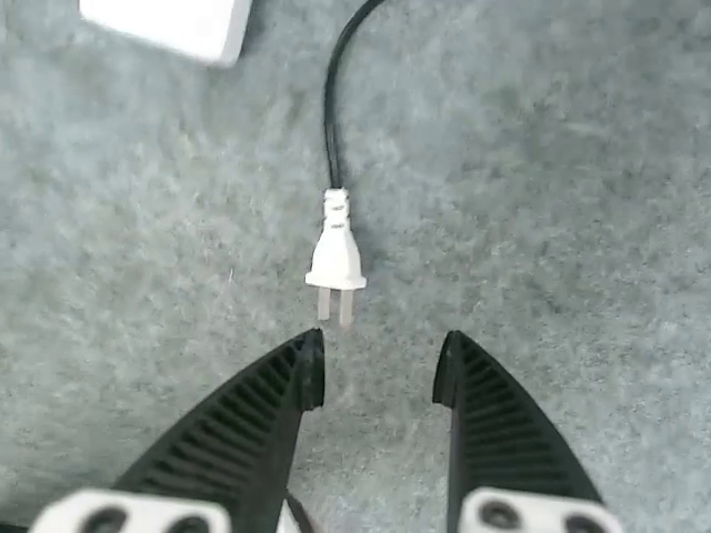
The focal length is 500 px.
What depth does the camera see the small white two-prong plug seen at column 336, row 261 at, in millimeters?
Maybe 200mm.

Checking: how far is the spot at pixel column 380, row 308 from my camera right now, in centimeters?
About 22.0cm.

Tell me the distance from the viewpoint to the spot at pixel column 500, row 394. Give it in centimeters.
The depth is 10.5cm.

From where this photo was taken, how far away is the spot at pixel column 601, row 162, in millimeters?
About 201mm.

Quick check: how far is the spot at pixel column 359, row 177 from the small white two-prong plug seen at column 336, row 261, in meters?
I get 0.035m.

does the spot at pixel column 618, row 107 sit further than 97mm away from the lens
Yes

